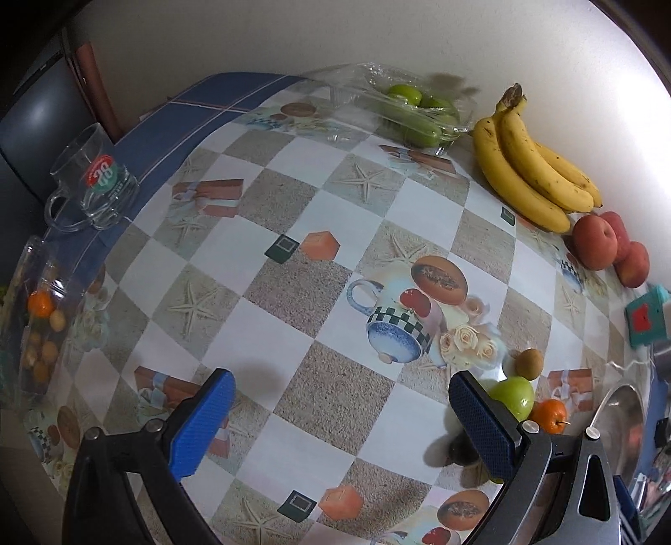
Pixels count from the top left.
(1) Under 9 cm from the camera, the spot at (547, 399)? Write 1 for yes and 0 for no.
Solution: 0
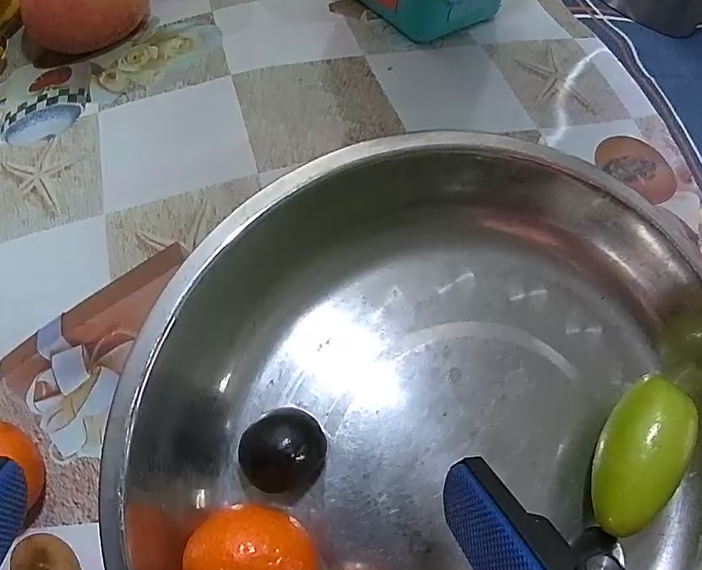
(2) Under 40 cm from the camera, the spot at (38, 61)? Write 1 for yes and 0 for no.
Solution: 1
